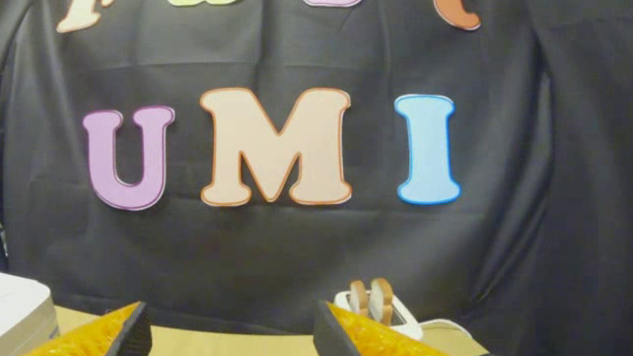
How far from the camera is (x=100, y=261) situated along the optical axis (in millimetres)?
671

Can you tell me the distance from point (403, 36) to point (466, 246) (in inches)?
25.32

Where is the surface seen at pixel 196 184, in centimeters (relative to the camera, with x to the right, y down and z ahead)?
(-28.8, 1.9, 72.4)

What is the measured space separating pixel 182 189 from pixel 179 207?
0.171 ft

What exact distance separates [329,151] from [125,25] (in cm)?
70.6

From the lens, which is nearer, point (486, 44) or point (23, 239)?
point (23, 239)

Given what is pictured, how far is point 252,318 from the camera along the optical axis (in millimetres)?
751

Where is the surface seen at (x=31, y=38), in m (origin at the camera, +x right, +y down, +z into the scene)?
(-0.919, -0.565, 0.638)

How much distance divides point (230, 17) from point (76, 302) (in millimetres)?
1027

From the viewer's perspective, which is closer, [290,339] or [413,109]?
[290,339]

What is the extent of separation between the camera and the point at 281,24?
0.762 meters

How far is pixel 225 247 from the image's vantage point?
0.738 m

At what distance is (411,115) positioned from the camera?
766 millimetres

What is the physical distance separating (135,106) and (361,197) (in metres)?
0.625

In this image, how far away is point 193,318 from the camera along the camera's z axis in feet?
2.400

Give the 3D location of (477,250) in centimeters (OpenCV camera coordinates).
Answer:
(43.9, 20.8, 74.2)

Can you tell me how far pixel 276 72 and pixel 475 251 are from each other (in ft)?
2.400

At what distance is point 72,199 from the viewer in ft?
2.181

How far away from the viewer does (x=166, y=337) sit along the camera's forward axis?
548mm

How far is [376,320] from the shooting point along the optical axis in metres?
0.495

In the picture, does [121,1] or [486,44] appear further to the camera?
[486,44]
